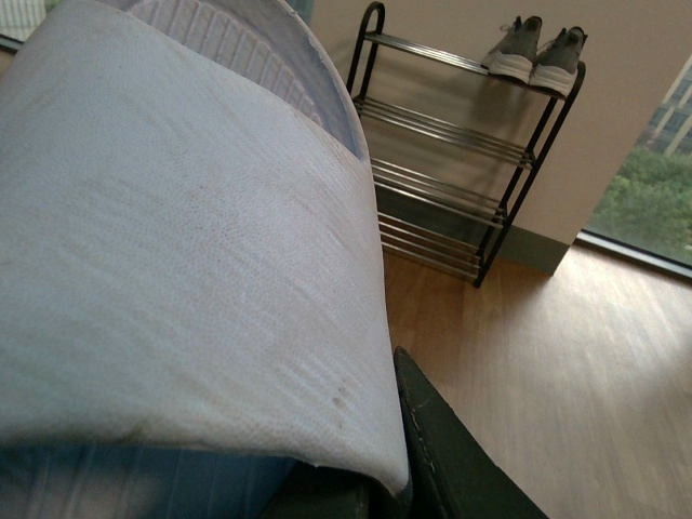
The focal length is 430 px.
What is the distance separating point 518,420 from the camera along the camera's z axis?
837 millimetres

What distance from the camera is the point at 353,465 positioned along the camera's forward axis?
0.062 meters

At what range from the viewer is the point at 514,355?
99.8 cm

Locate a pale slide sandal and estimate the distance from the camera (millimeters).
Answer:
(185, 249), 60 millimeters

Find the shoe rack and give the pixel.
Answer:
(454, 130)

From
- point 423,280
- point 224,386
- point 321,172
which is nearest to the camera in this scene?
point 224,386

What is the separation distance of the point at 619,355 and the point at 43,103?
1.304 metres

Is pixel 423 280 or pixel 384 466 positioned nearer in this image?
pixel 384 466

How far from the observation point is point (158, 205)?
6.1 centimetres

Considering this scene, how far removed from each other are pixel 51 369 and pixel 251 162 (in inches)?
1.60

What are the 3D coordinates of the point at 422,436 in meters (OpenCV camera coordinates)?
(0.012, 0.027, 0.068)

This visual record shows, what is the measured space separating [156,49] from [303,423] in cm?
6.7

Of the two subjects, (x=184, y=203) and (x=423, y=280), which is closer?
(x=184, y=203)

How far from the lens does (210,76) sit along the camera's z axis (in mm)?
75

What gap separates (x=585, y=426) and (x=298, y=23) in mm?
988

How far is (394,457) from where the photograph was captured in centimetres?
6.5

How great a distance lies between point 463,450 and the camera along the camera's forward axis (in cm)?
6.6

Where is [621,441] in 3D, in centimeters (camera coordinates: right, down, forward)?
(55.0, 35.5, 85.3)

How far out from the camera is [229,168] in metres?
0.067
